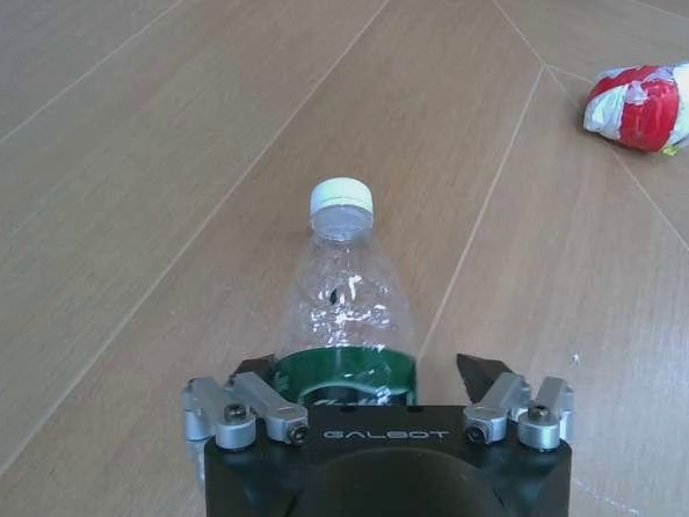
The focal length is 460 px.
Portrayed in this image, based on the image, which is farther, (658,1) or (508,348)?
(658,1)

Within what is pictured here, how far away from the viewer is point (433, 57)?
13.85 inches

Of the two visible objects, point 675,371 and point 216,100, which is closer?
point 675,371

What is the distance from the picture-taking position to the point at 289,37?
0.350 metres

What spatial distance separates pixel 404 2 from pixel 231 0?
0.470 ft

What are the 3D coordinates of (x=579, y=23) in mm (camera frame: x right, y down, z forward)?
(204, -204, 391)

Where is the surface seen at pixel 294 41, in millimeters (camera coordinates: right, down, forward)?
(-38, -167, 348)

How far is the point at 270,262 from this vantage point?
25.3 centimetres

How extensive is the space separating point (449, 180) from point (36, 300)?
244 mm

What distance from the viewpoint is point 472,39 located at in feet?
1.203

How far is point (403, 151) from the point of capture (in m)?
0.302

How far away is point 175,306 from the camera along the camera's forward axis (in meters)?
0.236

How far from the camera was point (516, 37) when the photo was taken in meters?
0.374

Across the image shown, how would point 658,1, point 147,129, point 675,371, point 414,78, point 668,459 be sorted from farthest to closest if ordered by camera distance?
point 658,1
point 414,78
point 147,129
point 675,371
point 668,459

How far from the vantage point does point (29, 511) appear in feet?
0.614

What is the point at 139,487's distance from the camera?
195 millimetres

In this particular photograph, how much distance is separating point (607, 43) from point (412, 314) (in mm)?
313

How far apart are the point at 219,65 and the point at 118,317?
0.197 meters

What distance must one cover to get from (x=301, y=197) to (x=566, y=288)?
0.541ft

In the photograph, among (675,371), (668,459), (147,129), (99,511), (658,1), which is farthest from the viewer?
(658,1)

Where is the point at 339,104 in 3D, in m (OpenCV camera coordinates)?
(-0.003, -0.107, 0.318)

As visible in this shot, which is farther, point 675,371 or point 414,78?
point 414,78
